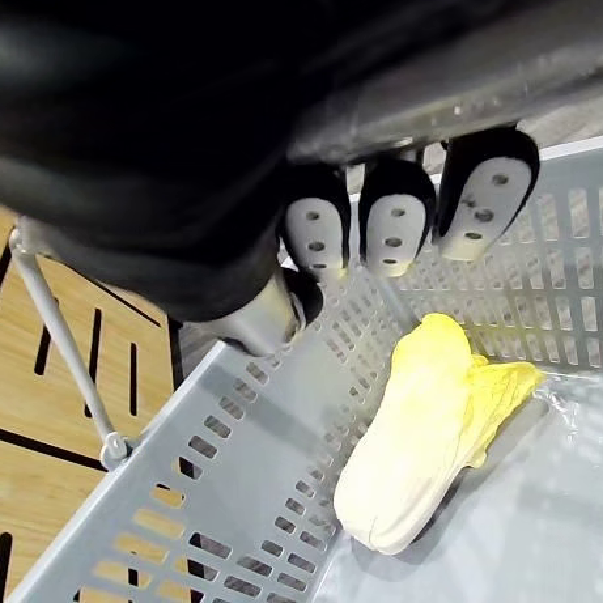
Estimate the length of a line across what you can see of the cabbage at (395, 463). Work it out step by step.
Physical size ≈ 16.5 cm
Opposite edges: (346, 530), (476, 353)
Apparent size = sqrt((476 - 346)^2 + (530 - 353)^2) = 220 px
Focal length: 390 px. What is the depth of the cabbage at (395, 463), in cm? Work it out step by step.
Depth = focal length * physical size / apparent size = 390 * 16.5 / 220 = 29.2 cm
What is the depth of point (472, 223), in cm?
9.6
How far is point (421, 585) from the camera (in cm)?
25.4
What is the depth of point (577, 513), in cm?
24.6
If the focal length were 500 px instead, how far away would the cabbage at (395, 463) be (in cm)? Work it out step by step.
Depth = focal length * physical size / apparent size = 500 * 16.5 / 220 = 37.5 cm
